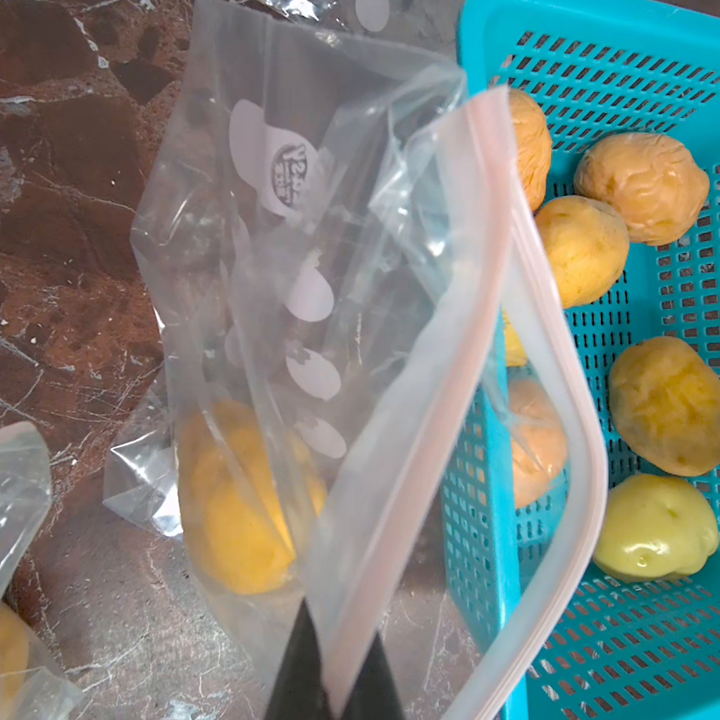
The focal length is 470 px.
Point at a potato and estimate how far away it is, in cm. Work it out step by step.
Position in the image: (670, 418)
Edge pixels: (655, 338), (680, 475)
Size in the image = sqrt((680 - 655)**2 + (475 - 338)**2) = 139 px
Physical size ~ 8.8 cm
Depth = focal length * physical size / size in the image = 470 * 8.8 / 139 = 29.8 cm
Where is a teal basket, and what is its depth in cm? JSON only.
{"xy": [665, 661], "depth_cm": 27.0}
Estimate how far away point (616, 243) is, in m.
0.293
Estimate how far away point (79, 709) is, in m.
0.242
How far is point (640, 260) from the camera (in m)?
0.374
